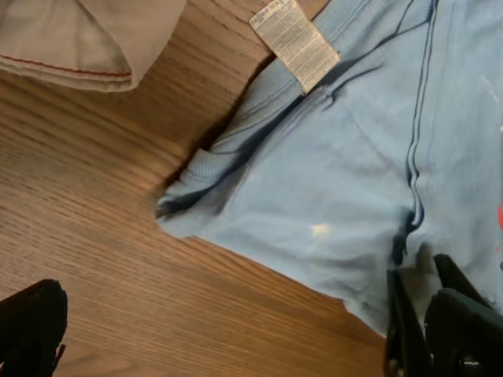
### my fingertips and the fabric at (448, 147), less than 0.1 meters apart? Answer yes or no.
No

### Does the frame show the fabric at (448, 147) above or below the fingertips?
Above

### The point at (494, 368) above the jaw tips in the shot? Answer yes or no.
No

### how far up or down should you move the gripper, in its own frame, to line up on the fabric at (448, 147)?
Down 0.024 meters

